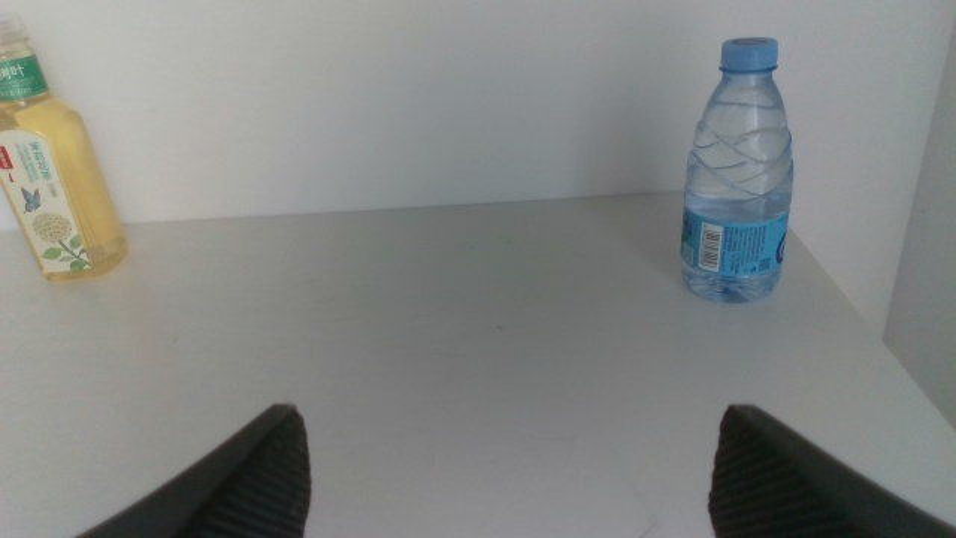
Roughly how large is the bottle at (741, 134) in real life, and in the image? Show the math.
Actual span: about 16.4 cm
Endpoints: (728, 301), (750, 37)
Span in pixels = sqrt((750 - 728)^2 + (301 - 37)^2) = 265 px
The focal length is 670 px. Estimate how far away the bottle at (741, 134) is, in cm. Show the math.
Distance = focal length * actual span / span in pixels = 670 * 16.4 / 265 = 41.5 cm
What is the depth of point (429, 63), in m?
0.583
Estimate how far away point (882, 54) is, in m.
0.564
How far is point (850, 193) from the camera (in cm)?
62.9
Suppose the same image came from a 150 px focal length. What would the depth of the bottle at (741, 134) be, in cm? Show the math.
Distance = focal length * actual span / span in pixels = 150 * 16.4 / 265 = 9.3 cm
